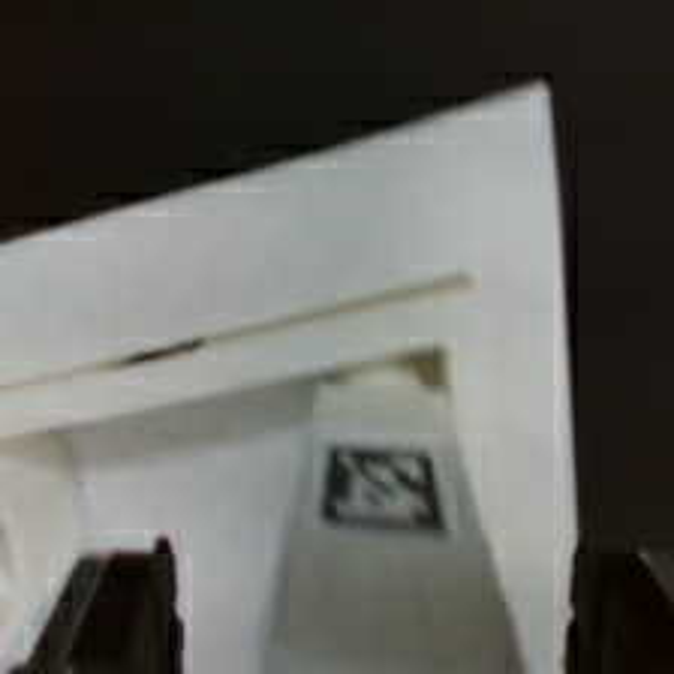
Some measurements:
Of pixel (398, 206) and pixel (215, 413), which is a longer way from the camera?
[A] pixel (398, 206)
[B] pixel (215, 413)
B
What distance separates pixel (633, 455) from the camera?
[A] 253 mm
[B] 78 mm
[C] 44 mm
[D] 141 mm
D
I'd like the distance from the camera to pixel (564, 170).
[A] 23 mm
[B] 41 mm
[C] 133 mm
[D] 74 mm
C
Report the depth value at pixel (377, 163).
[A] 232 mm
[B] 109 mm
B
